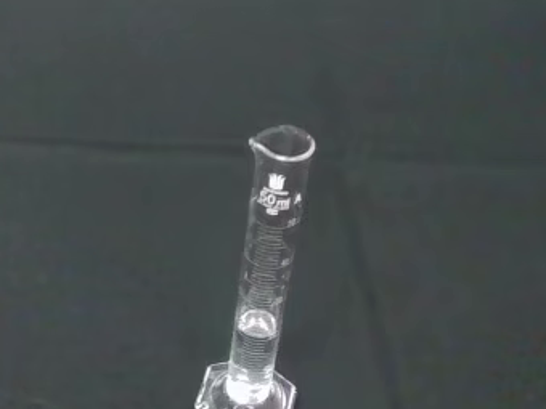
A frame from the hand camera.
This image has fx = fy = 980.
Query: Between point (x=338, y=267) and point (x=418, y=382), how far is it (centimeters)? Return JSON.
Result: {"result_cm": 10.7}
Query: Between point (x=530, y=37) and point (x=280, y=7), what's the distance (centimeters)? Return JSON.
Result: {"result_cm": 24.1}
Query: What distance is the graduated cylinder from the camera at (centimeters)? Return JSON.
Result: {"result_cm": 51.8}
